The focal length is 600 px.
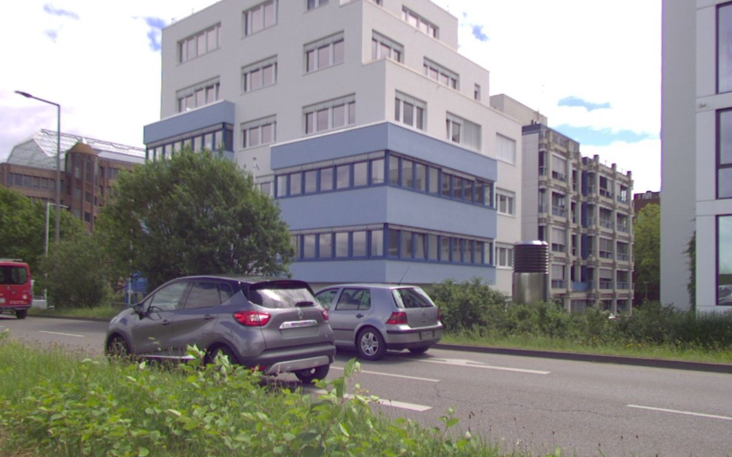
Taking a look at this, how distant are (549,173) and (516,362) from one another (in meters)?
50.5

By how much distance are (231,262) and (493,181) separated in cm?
2270

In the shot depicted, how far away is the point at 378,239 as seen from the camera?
35.4 m

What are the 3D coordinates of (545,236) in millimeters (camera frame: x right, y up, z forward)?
(17266, -736, 57673)

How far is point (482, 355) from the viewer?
11.7 meters

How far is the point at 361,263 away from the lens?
1219 inches

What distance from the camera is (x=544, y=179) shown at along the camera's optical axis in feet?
190

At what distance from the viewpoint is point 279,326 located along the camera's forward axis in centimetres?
680

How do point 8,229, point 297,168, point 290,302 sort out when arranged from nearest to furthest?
point 290,302 < point 297,168 < point 8,229

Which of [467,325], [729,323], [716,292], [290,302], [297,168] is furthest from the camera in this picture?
[297,168]

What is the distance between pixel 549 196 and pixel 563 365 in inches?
1968

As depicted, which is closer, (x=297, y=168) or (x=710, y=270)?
(x=710, y=270)

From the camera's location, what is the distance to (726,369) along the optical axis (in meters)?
9.31

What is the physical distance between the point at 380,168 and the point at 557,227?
33.2m

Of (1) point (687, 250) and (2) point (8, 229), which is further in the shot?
(2) point (8, 229)

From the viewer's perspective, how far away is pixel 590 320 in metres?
38.9

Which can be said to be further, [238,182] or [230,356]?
[238,182]

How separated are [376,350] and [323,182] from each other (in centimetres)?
3255

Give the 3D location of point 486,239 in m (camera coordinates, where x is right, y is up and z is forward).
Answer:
(7.66, -0.68, 37.98)

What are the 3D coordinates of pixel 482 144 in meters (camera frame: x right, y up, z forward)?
(7.62, 5.32, 39.61)

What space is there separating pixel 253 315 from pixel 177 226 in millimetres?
14322

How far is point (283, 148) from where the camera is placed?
117 ft

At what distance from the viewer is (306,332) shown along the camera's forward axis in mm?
6793
